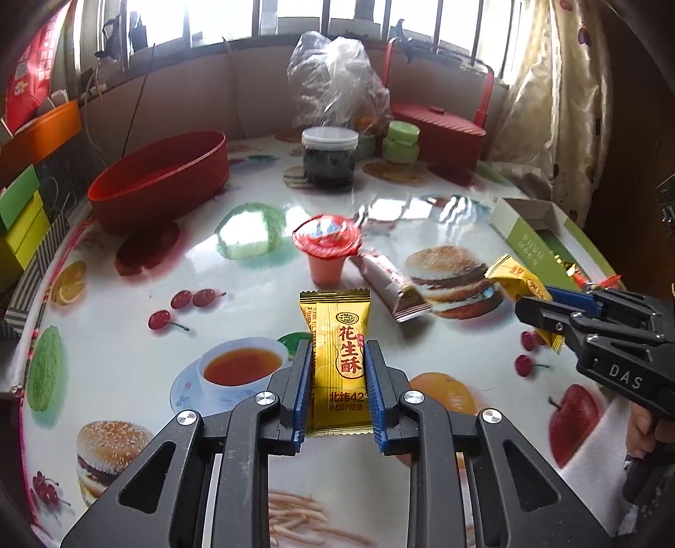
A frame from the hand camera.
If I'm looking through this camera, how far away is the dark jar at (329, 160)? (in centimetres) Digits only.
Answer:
28.7
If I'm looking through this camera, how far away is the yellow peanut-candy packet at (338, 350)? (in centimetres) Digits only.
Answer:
11.3
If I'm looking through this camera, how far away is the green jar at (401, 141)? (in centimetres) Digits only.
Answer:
33.6
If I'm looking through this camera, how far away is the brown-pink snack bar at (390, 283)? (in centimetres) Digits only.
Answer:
18.3
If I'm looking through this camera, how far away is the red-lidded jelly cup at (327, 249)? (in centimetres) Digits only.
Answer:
16.9
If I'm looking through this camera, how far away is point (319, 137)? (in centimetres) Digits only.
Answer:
27.0
